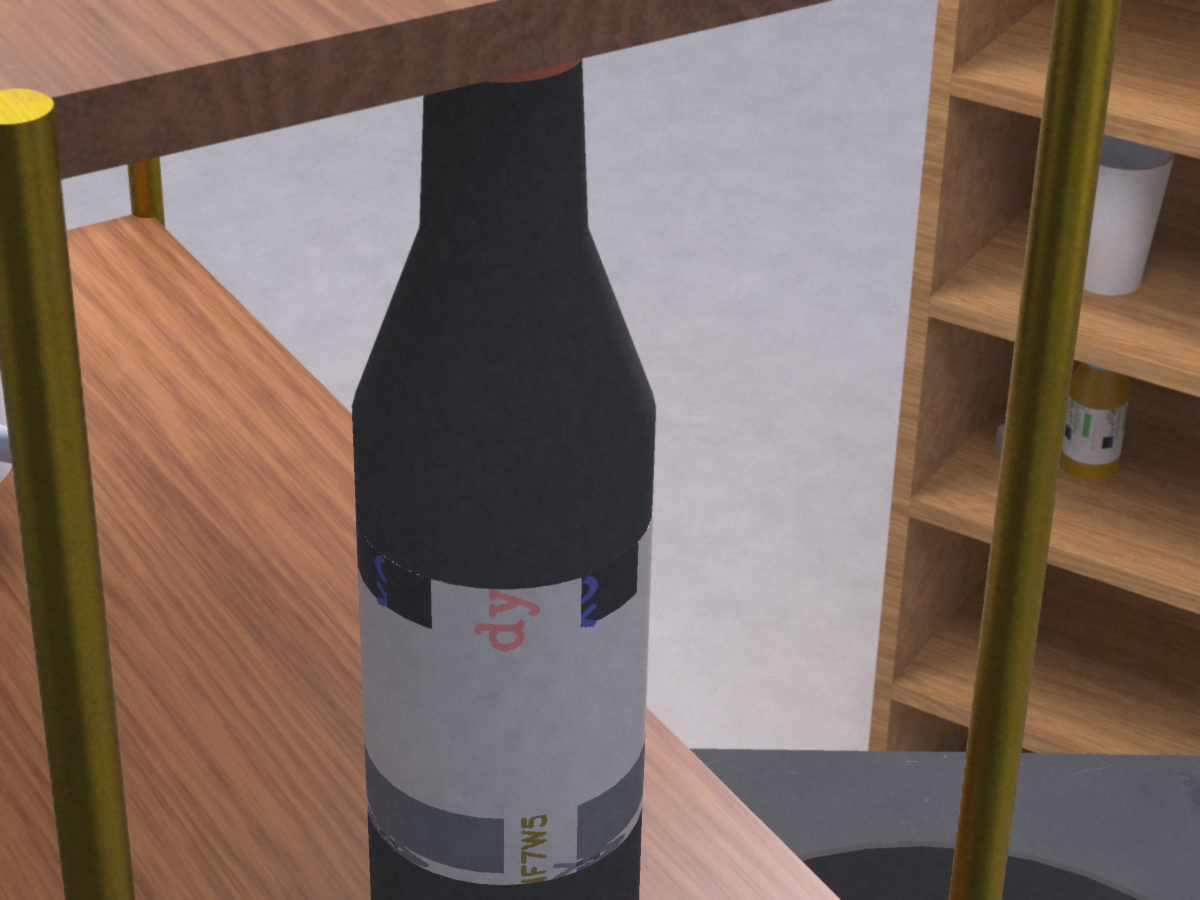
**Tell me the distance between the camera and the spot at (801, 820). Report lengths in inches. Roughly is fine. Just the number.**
41

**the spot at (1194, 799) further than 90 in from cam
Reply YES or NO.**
NO

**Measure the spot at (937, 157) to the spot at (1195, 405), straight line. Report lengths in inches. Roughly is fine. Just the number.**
14

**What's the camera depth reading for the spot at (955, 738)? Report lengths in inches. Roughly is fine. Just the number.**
89

